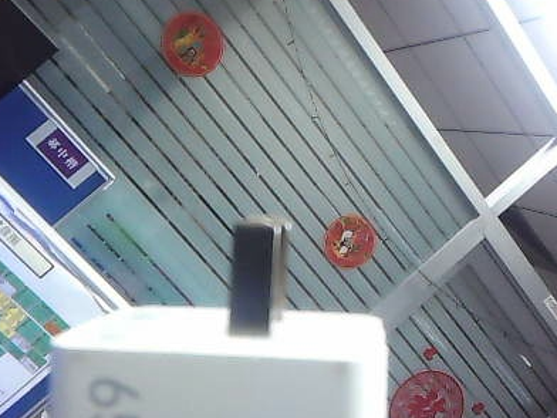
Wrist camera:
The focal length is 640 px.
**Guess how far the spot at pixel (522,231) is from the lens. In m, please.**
Approximately 3.607 meters.

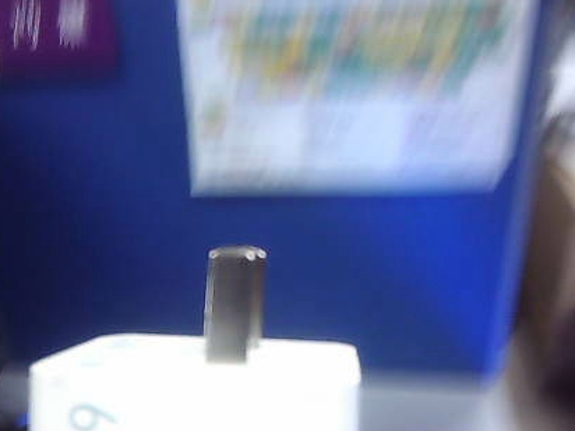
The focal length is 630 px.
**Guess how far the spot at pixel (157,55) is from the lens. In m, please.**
Approximately 0.582 meters.

